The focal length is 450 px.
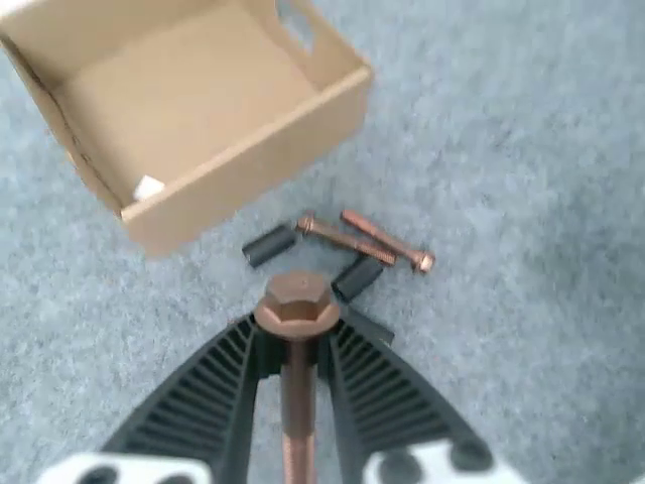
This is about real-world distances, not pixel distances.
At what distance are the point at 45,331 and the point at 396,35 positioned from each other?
0.365 meters

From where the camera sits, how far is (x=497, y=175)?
0.362 m

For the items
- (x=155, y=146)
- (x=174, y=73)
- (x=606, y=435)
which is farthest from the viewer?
(x=174, y=73)

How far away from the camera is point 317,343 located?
119 millimetres

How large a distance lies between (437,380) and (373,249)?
0.319 ft

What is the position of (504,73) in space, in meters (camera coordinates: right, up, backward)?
(0.161, 0.148, -0.402)

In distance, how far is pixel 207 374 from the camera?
0.098 m

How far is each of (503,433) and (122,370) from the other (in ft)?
0.804

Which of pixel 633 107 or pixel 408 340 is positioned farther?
pixel 633 107

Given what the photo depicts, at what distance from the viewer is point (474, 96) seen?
1.280ft

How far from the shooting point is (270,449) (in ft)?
0.912

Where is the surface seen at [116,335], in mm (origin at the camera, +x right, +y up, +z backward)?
(-134, -61, -299)

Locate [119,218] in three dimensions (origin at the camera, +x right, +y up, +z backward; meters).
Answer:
(-0.116, 0.014, -0.263)

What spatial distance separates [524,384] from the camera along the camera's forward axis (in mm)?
302

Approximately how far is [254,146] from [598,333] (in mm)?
267

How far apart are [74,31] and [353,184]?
240 millimetres

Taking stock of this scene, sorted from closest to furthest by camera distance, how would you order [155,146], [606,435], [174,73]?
[606,435]
[155,146]
[174,73]

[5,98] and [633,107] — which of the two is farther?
[633,107]

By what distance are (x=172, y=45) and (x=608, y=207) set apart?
38.0cm

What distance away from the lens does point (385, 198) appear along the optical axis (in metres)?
0.349

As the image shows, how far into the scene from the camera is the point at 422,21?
419mm

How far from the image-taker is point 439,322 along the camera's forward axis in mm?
315

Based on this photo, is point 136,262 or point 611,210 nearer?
point 136,262
